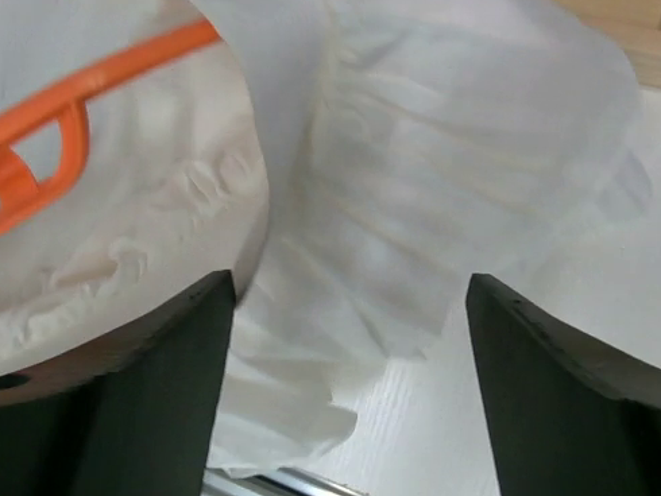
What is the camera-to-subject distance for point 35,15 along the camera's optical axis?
52.3cm

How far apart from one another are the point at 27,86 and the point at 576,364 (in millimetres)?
560

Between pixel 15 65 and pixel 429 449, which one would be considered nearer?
pixel 429 449

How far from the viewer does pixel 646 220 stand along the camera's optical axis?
39.6cm

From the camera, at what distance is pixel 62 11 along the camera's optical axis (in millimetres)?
514

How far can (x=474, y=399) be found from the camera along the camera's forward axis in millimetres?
403

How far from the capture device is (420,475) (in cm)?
40.2

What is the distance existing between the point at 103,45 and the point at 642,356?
0.530 meters

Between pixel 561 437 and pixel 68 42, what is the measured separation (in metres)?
0.556

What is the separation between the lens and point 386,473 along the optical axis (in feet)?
1.336

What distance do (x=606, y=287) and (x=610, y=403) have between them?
36.0 centimetres

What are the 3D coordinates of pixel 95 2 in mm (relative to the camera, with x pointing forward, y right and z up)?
(508, -220, 230)

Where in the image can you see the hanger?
(35, 142)

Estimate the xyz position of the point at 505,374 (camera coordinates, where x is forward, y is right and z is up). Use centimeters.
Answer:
(13.0, 4.3, -3.0)

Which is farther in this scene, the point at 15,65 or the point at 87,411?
the point at 15,65

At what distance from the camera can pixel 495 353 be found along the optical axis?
0.452ft

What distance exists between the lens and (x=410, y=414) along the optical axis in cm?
40.9

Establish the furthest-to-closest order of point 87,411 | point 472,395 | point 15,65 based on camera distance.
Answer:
1. point 15,65
2. point 472,395
3. point 87,411
